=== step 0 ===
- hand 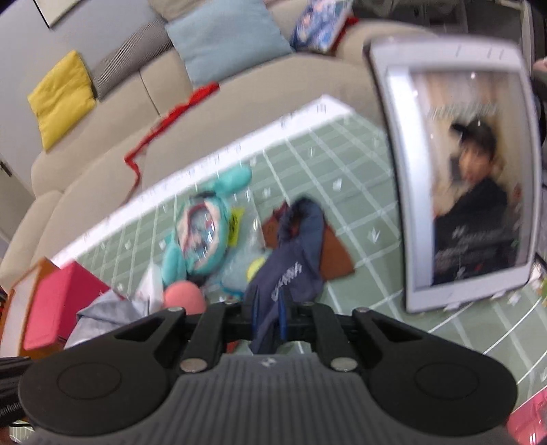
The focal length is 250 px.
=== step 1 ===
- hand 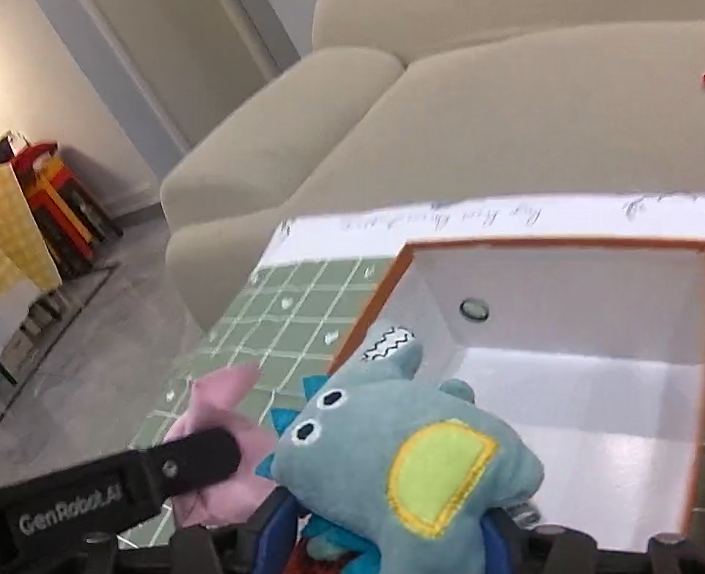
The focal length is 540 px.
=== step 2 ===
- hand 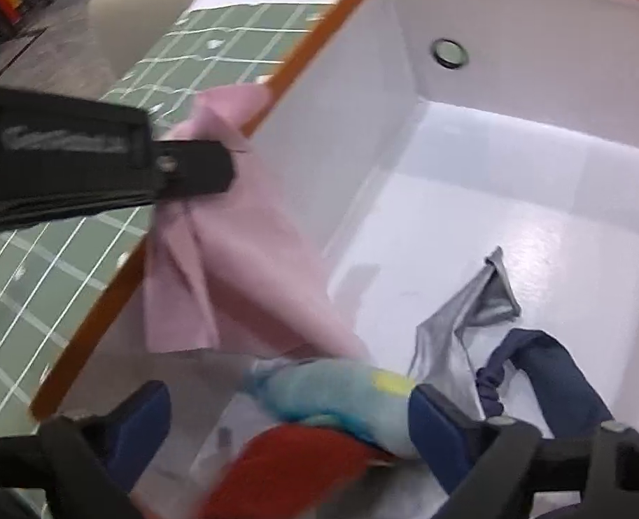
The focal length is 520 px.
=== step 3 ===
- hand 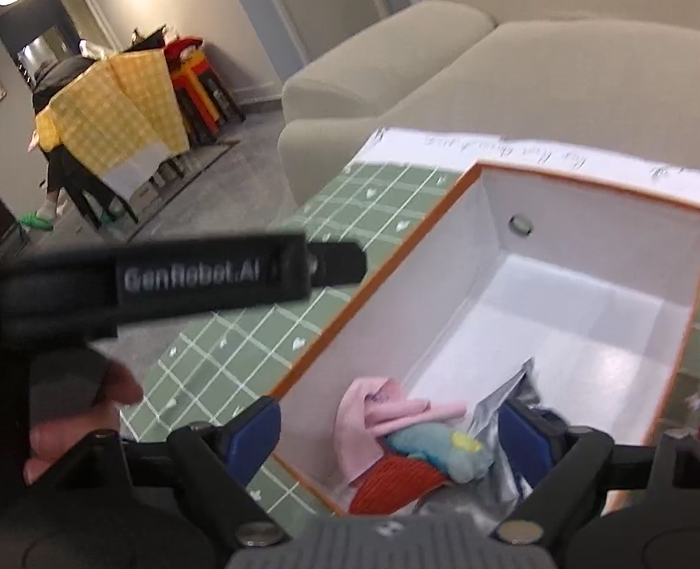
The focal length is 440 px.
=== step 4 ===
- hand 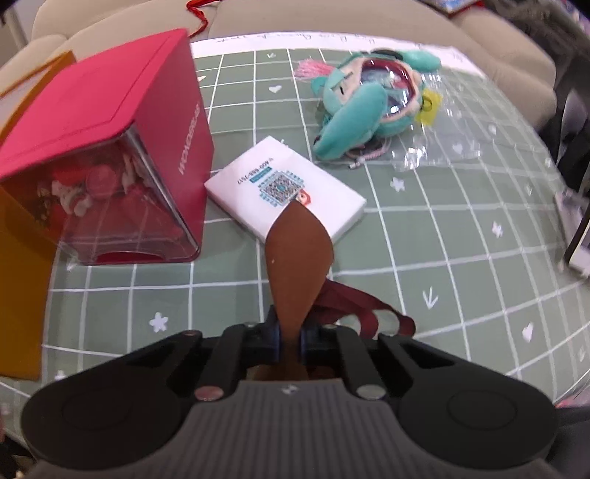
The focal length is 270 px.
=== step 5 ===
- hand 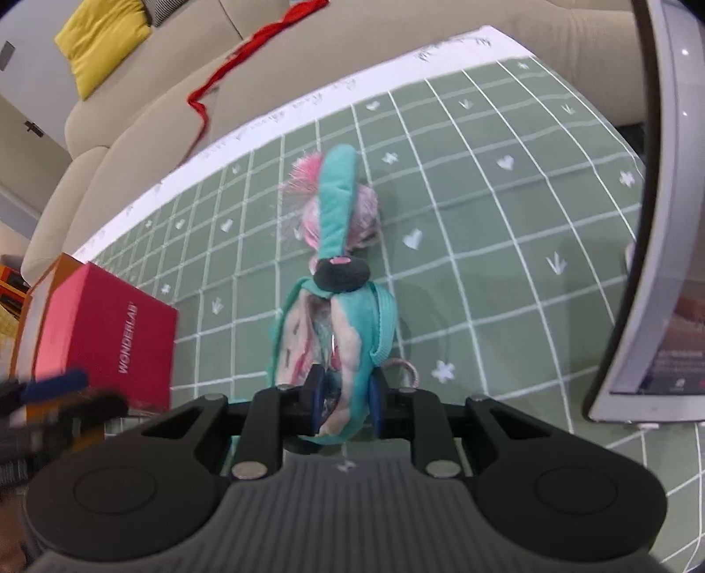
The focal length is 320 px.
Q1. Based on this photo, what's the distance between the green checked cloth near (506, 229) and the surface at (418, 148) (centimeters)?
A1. 11.8 cm

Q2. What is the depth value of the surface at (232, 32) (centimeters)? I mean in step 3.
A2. I'd estimate 225.9 cm.

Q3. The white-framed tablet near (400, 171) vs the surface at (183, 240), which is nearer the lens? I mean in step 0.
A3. Going with the white-framed tablet near (400, 171).

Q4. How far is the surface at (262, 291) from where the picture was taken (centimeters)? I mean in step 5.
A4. Roughly 27.7 cm from the viewpoint.

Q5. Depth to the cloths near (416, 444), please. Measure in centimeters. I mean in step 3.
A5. Depth: 27.8 cm.

